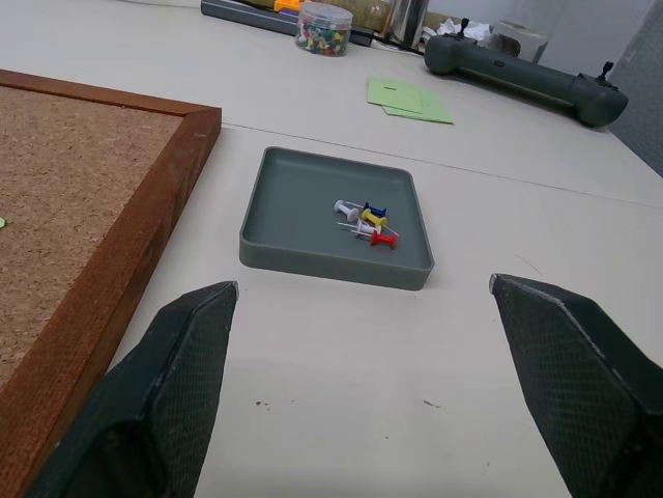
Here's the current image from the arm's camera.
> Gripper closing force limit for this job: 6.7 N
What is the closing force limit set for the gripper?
6.7 N
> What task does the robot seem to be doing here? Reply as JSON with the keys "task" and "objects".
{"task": "pinning notes to a cork board", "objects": ["push pins", "green paper notes", "cork board"]}
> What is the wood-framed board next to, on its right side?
The wood-framed cork board is next to a grey tray.
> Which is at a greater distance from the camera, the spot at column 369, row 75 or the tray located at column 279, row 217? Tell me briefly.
The spot at column 369, row 75 is farther.
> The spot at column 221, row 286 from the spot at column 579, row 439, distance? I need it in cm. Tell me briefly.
It's about 7.5 centimeters.
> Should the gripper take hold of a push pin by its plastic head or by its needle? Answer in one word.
Head
